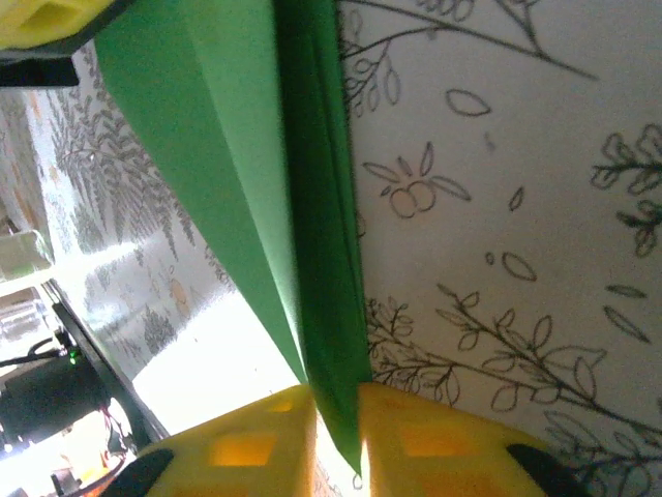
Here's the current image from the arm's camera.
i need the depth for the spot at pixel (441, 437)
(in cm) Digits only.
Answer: 7.1
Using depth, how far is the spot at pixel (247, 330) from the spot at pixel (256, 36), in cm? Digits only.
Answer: 8.4
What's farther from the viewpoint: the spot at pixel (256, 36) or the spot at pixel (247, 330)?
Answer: spot at pixel (247, 330)
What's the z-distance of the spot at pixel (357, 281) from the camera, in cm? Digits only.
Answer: 8.0
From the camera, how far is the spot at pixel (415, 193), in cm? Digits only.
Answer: 6.5
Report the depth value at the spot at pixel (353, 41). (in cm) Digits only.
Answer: 6.3
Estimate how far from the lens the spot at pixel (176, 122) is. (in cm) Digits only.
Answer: 10.8
